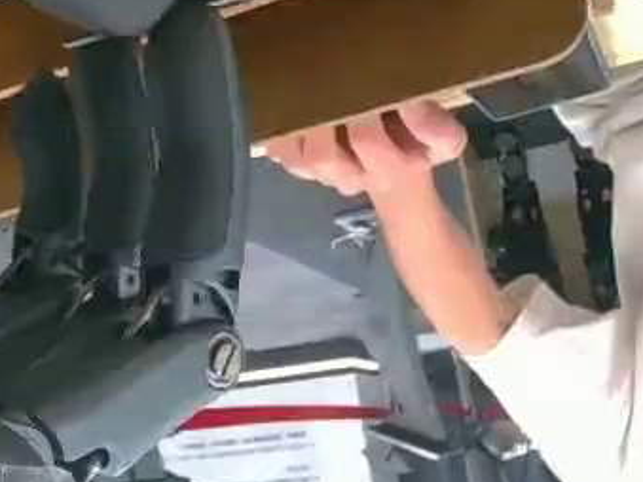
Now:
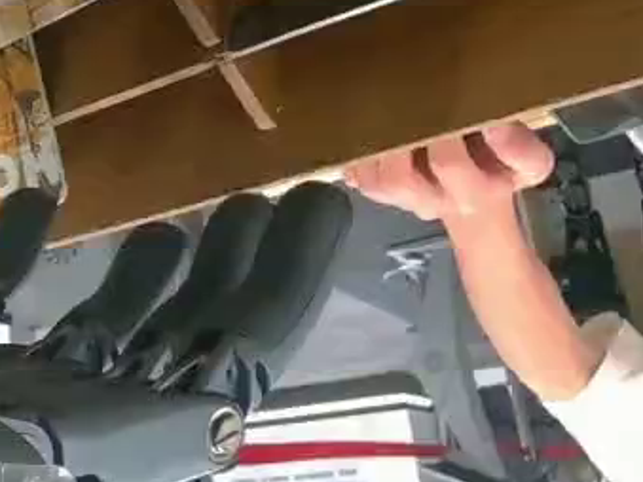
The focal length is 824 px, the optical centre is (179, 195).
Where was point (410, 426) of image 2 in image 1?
[357, 389]
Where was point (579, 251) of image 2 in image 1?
[515, 219]
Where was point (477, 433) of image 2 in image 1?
[418, 396]
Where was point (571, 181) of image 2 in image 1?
[510, 152]
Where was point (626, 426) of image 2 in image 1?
[542, 384]
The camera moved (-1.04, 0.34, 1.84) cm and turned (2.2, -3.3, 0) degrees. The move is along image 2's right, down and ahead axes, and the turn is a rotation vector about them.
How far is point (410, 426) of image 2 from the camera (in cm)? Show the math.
Same point in image 1: (357, 389)
Lens distortion: small
Without the rotation = (357, 389) rotated by (-2.2, 3.3, 0) degrees = (409, 426)
Parallax in x = 409 - 410 = -1 px, too small to triangulate
Depth by eye ≈ 566.6 cm
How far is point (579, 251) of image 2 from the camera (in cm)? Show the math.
Same point in image 1: (515, 219)
Lens distortion: small
Without the rotation = (515, 219) rotated by (-2.2, 3.3, 0) degrees = (572, 252)
Parallax in x = 572 - 579 = -7 px, too small to triangulate
Depth by eye ≈ 203.7 cm
